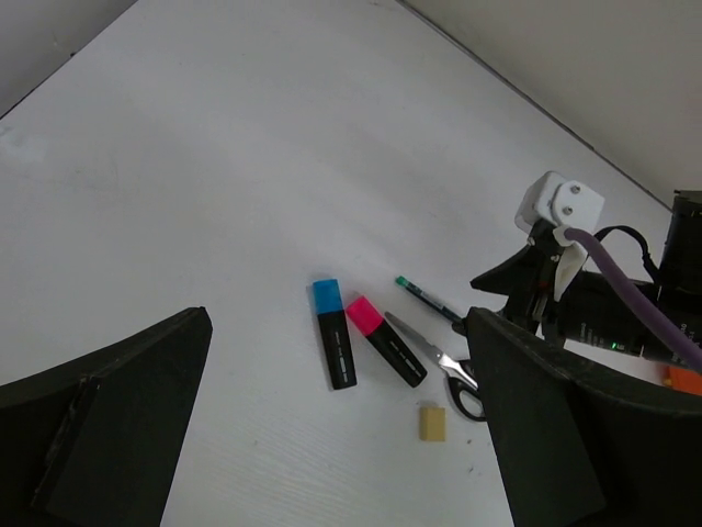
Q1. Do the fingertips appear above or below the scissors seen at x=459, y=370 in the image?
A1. above

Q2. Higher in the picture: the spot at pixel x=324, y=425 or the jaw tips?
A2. the jaw tips

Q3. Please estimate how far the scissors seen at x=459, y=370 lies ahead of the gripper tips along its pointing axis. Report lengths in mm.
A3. 122mm

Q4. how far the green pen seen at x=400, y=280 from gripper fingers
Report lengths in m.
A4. 0.316m

